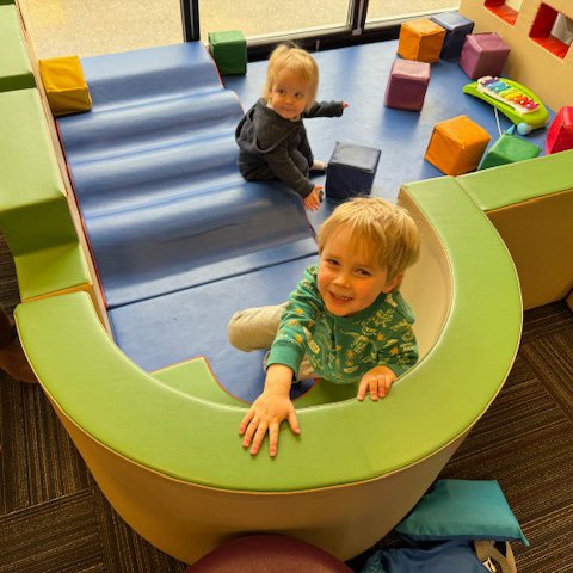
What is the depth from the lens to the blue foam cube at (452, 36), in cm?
337.7
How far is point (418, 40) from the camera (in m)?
3.35
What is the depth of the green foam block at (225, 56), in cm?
317.0
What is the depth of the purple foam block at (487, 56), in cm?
321.9
